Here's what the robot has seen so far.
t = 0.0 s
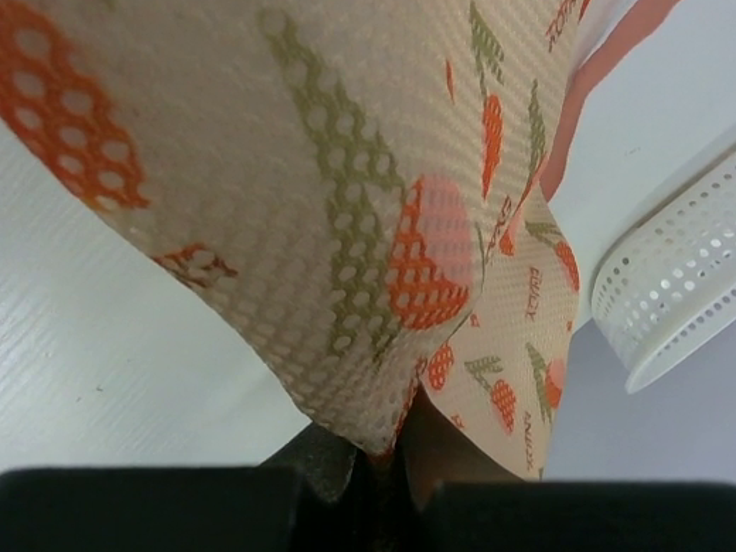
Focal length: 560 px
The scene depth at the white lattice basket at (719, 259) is 395 mm.
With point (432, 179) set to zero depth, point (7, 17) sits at -36 mm.
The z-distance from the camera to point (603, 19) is 224 mm.
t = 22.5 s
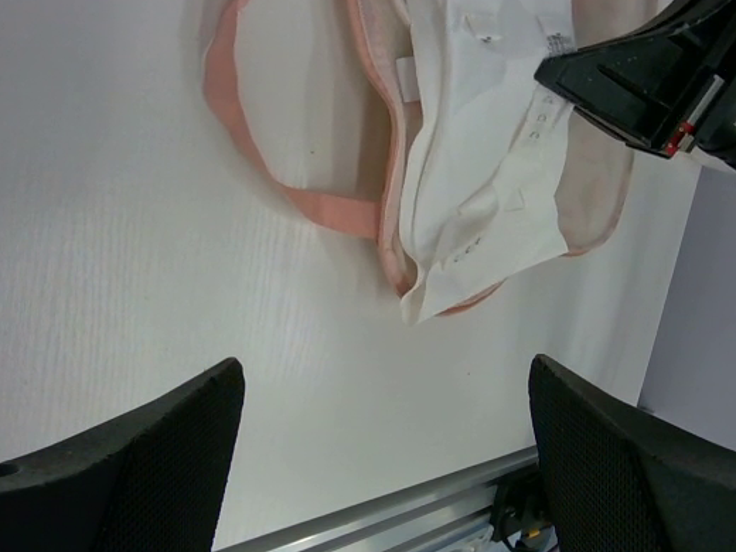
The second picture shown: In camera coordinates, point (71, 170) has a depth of 229 mm.
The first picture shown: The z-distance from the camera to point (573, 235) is 386 mm.
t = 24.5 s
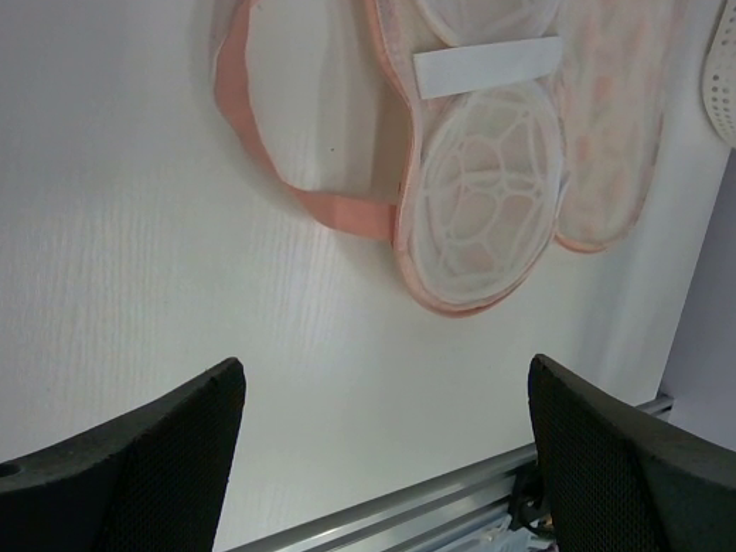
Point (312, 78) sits 277 mm from the camera.
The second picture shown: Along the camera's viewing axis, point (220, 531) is 319 mm out.
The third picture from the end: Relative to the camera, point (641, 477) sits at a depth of 595 mm.
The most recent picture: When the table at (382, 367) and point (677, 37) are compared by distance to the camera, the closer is the table at (382, 367).
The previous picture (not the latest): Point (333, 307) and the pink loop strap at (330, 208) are 65 mm apart.
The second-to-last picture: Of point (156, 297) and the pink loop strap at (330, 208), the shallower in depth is point (156, 297).
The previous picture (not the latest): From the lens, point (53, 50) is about 216 mm away.
